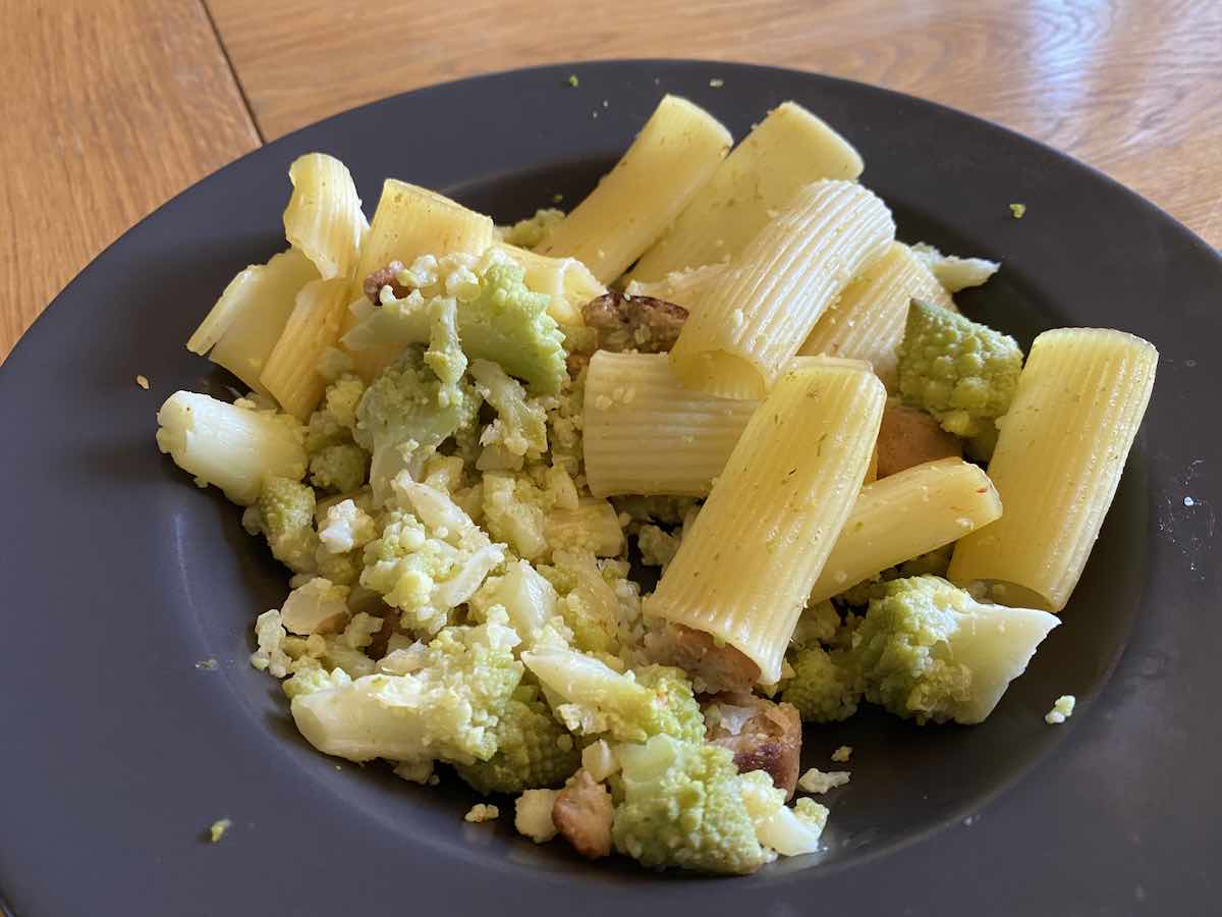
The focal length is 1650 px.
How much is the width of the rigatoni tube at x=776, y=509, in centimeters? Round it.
roughly 2cm
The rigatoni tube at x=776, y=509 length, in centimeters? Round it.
5cm.
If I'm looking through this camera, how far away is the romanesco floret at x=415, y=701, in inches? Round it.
Depth: 9in.
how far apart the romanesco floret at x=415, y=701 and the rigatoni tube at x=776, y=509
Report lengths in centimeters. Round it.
6cm or so.
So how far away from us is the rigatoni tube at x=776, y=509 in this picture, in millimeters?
Roughly 243mm from the viewpoint.
